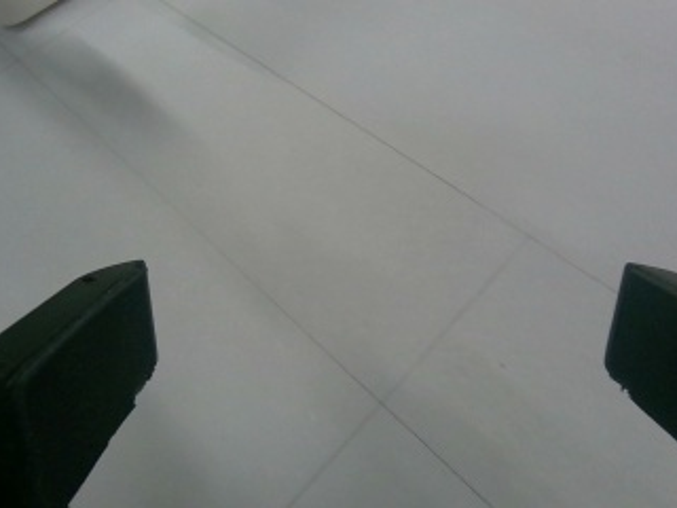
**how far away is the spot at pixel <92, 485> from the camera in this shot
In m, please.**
0.168m

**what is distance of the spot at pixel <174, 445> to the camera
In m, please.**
0.171m

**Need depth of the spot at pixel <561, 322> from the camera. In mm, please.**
175mm

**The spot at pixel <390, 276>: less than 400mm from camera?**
yes

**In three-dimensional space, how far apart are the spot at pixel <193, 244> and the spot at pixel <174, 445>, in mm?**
86mm

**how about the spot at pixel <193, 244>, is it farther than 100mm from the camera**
yes

